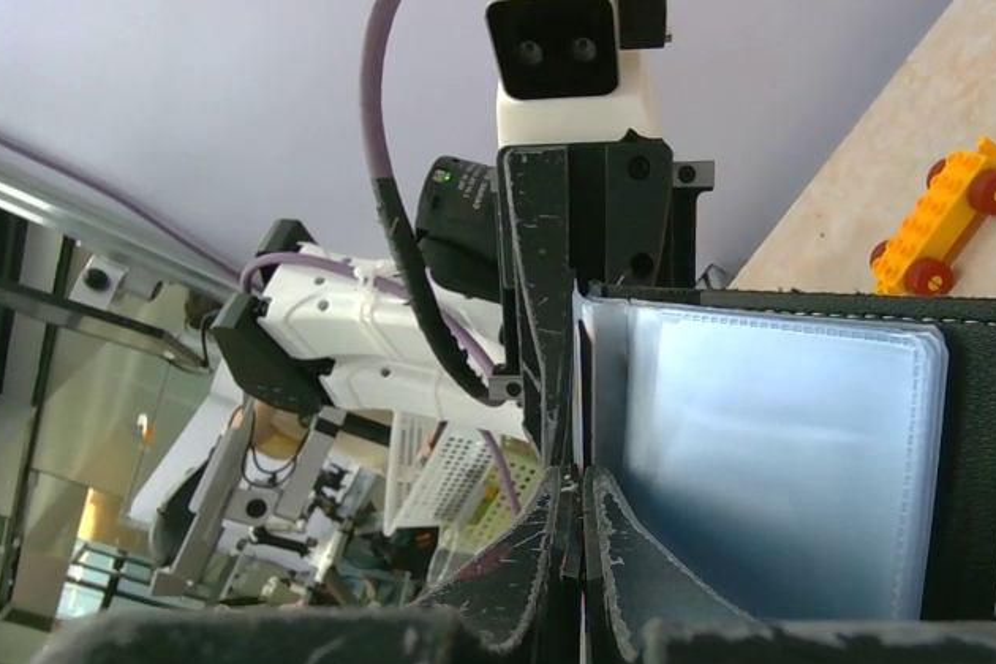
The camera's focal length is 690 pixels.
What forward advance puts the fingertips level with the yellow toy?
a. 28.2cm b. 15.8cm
a.
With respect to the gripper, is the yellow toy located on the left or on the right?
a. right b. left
a.
